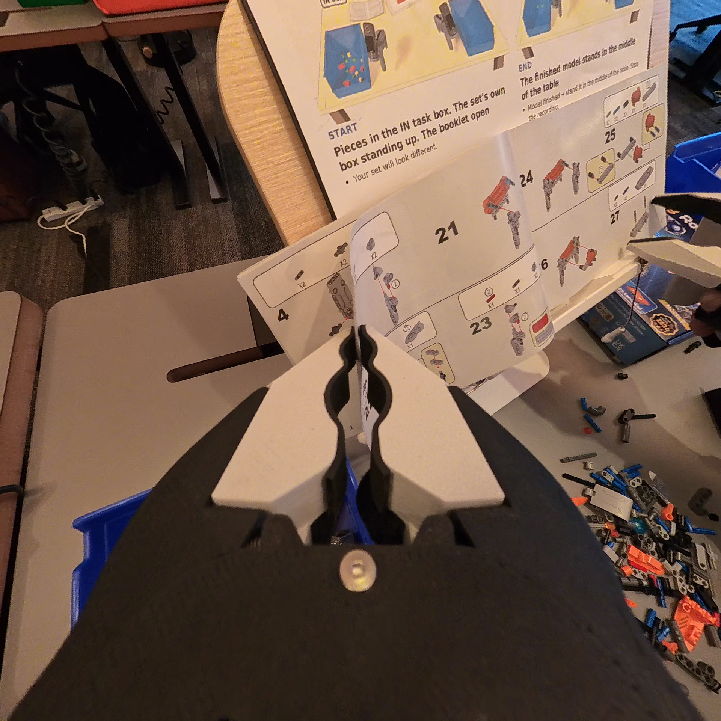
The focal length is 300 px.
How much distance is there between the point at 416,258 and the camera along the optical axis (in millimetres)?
161

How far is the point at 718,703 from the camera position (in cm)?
26.9

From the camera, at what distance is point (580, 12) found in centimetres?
18.8

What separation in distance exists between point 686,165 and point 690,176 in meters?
0.017

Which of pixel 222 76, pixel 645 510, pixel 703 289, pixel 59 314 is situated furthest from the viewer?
pixel 59 314

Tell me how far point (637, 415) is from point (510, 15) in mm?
424

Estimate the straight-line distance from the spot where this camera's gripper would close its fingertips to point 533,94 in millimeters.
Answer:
187

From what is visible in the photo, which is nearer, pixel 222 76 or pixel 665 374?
pixel 222 76

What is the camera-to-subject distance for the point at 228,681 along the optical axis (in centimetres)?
3.9

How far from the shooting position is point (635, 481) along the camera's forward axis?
34.3cm

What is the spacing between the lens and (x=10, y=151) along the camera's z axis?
55.82 inches

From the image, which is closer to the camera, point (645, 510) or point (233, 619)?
point (233, 619)

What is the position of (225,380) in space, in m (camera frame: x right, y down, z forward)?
(-0.173, 0.026, 0.389)

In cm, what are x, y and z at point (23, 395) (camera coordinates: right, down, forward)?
(-40.0, 4.1, 35.9)

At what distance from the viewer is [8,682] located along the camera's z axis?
264 mm

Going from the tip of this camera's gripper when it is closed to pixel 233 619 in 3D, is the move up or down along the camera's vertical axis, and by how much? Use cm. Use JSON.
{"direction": "down", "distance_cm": 5.3}

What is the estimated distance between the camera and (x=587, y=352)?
41.8 centimetres

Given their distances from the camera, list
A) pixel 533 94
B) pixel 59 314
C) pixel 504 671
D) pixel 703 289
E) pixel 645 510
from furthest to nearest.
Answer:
1. pixel 59 314
2. pixel 645 510
3. pixel 703 289
4. pixel 533 94
5. pixel 504 671

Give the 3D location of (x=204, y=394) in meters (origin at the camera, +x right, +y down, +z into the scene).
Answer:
(-0.196, 0.043, 0.380)

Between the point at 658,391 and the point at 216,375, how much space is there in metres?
0.576

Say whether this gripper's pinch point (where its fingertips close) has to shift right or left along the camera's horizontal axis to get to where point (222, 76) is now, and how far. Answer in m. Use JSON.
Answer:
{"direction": "left", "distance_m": 0.058}

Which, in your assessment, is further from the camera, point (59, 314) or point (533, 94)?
point (59, 314)

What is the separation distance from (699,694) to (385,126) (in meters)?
0.523

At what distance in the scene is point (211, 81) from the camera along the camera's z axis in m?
2.071

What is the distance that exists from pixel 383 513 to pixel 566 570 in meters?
0.296

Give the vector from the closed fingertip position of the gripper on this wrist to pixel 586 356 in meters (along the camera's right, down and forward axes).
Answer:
(0.311, 0.010, 0.264)

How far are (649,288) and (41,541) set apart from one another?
0.756m
